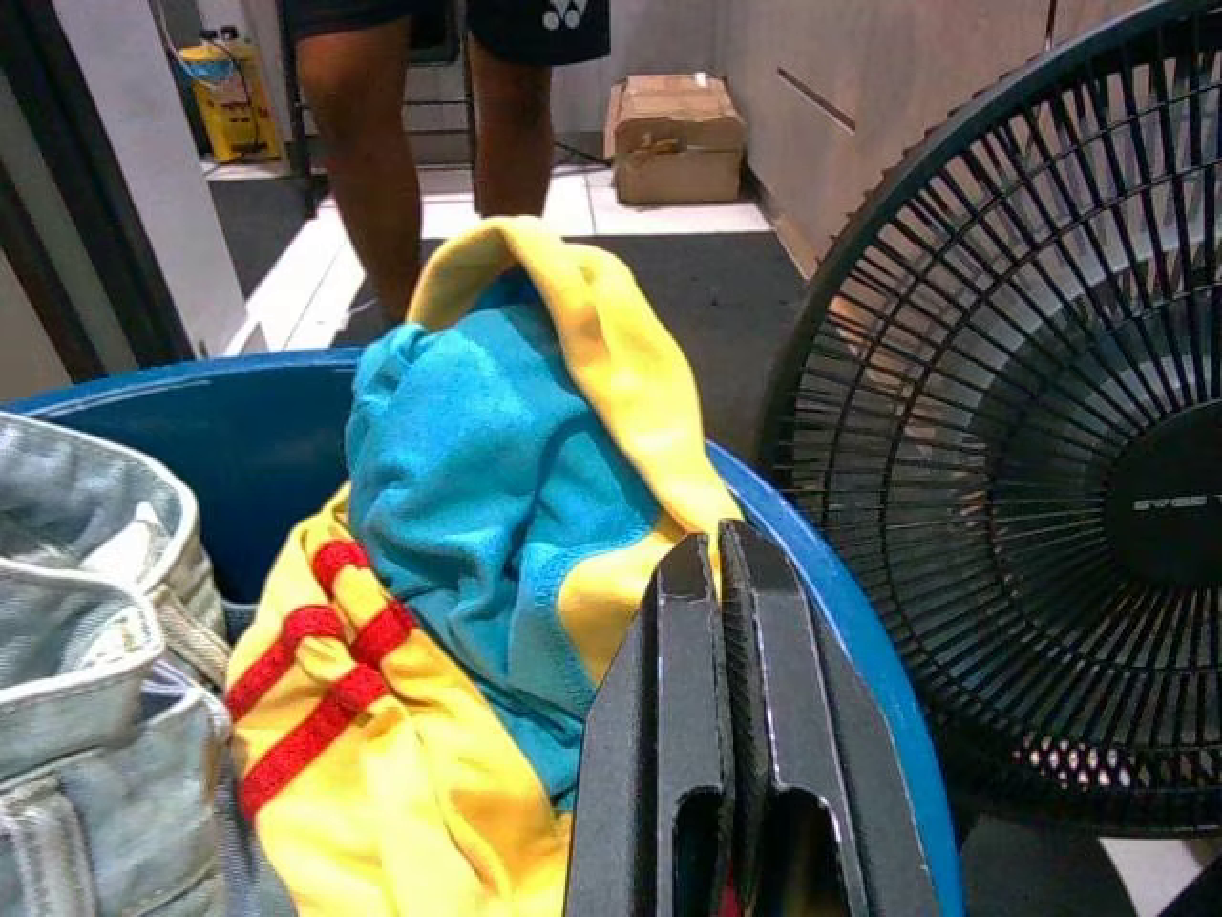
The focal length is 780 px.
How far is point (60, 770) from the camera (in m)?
0.167
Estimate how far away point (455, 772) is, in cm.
20.2
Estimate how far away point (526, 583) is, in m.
0.204
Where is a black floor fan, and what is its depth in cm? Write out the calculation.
Pixel: (995, 419)
Edges: (991, 88), (991, 810)
Apparent span = 810 - 88 = 722 px
Physical span ≈ 28.2 cm
Distance from the camera = focal length * physical span / apparent span = 780 * 28.2 / 722 = 30.5 cm
